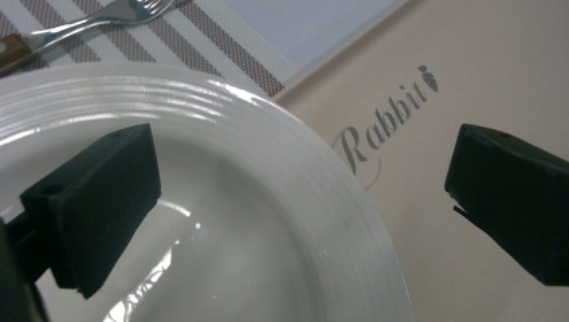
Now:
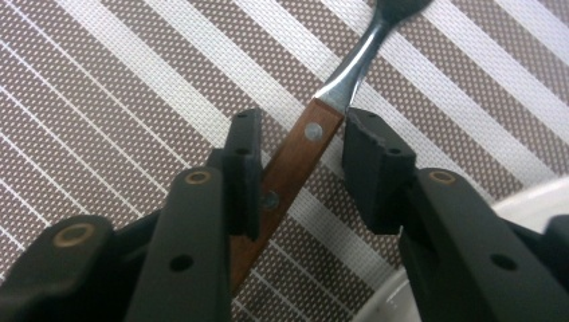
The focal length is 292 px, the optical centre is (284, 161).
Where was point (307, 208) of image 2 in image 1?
out of view
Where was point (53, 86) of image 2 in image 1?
out of view
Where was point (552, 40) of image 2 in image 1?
[200, 47]
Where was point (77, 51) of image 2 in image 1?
out of view
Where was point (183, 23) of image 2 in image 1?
out of view
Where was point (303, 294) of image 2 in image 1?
out of view
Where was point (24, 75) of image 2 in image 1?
out of view
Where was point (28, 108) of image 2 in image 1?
out of view
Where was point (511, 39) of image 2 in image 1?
[175, 42]
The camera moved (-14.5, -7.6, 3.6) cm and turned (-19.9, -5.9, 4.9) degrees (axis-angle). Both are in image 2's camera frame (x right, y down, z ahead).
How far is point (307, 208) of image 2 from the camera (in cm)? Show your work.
In image 1: out of view, so can't triangulate
Depth ≈ 10.8 cm
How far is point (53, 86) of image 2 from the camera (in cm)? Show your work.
In image 1: out of view, so can't triangulate
Depth ≈ 10.8 cm
